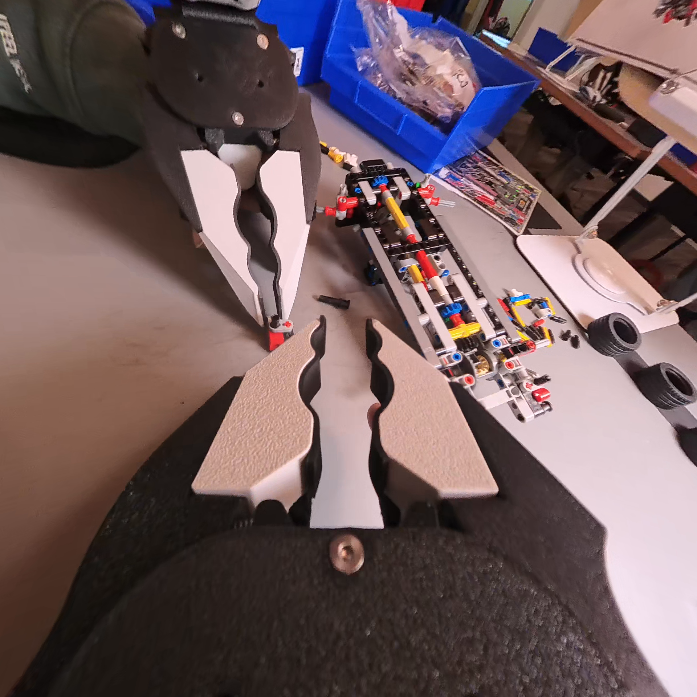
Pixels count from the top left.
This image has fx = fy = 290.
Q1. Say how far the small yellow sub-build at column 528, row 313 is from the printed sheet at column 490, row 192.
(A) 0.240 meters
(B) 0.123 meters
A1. A

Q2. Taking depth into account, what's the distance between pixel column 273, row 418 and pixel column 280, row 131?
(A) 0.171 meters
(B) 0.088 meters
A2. A

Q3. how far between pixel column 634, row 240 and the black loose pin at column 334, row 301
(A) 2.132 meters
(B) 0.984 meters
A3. A

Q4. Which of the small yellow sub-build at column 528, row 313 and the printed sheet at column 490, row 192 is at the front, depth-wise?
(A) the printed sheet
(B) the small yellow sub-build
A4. B

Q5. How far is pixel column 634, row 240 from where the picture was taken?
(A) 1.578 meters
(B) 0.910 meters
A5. A

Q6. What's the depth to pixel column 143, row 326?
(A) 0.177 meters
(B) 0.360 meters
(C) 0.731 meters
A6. A

